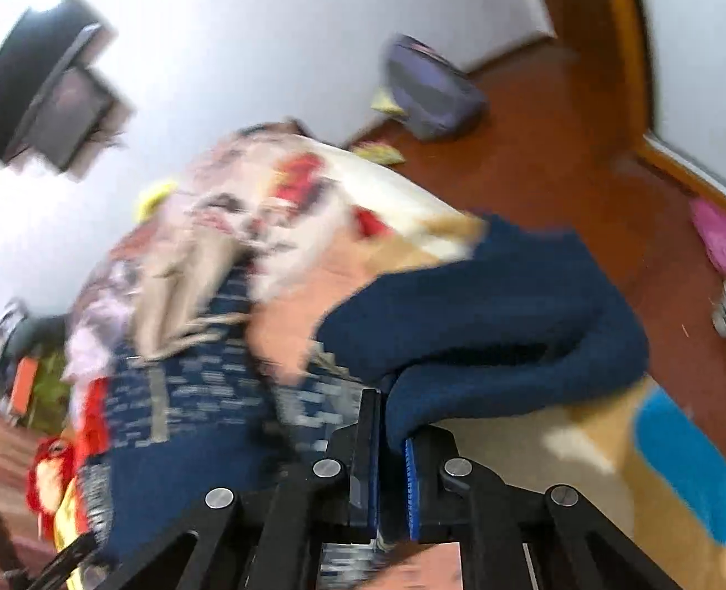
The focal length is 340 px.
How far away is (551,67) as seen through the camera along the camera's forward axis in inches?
47.08

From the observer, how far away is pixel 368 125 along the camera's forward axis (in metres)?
1.463

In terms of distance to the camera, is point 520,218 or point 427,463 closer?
point 427,463

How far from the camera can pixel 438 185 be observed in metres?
1.132

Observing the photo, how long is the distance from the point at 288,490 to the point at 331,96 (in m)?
1.552

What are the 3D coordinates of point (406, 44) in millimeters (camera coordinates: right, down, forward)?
(154, -1017, 1101)

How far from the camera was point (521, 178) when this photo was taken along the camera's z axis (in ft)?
3.133

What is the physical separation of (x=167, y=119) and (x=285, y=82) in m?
0.513

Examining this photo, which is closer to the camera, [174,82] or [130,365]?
[130,365]

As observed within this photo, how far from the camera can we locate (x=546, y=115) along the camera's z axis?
1043 millimetres

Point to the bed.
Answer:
(589, 449)

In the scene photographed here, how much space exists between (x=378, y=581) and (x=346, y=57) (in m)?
1.595

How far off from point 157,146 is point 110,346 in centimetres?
98.3

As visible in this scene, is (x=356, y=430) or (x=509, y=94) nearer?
(x=356, y=430)

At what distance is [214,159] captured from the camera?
67.8cm

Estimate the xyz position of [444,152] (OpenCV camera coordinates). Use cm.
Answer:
(30.4, -54.9, 120.2)

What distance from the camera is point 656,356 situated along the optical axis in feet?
1.692

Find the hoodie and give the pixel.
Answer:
(483, 311)

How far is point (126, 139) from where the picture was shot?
1070mm
